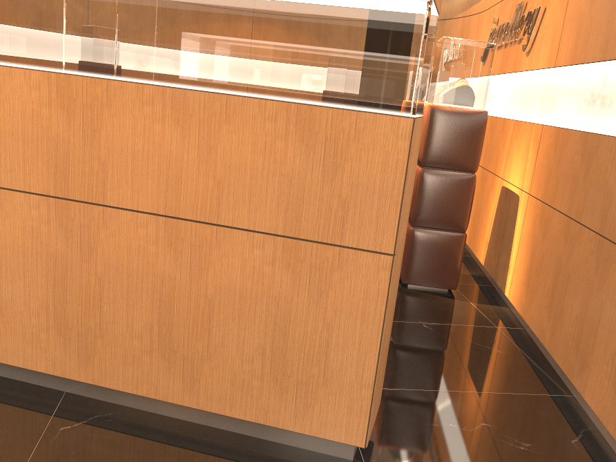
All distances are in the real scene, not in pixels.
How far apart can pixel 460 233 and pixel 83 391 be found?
315 centimetres

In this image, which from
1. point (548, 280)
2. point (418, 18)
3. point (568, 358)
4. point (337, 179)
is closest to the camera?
point (418, 18)

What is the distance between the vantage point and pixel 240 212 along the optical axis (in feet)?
7.99

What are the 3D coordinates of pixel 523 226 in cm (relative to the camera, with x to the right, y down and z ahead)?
(163, -4, 459)

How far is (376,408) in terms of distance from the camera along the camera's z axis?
8.84 ft

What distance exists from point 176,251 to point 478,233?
13.4ft

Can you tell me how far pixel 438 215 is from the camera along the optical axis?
4.88m

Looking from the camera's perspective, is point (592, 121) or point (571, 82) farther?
point (571, 82)

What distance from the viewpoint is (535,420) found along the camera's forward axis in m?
3.09

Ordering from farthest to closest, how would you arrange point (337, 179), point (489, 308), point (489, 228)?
point (489, 228)
point (489, 308)
point (337, 179)

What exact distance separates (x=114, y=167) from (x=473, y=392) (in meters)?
2.20

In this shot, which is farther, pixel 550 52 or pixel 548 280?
pixel 550 52

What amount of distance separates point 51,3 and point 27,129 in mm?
519

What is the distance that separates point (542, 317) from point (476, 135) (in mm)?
1543

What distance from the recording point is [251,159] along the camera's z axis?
2.38 metres

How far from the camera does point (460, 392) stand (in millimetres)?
3309

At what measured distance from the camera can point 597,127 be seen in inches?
136

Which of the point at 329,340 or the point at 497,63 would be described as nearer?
the point at 329,340

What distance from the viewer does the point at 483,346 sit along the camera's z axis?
3993 mm

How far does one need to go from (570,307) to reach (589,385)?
523 mm

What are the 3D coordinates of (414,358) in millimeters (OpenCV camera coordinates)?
(644, 772, 3689)

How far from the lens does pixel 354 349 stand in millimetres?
2426

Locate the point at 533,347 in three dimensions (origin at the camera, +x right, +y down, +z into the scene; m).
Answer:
(1.52, 0.78, 4.06)
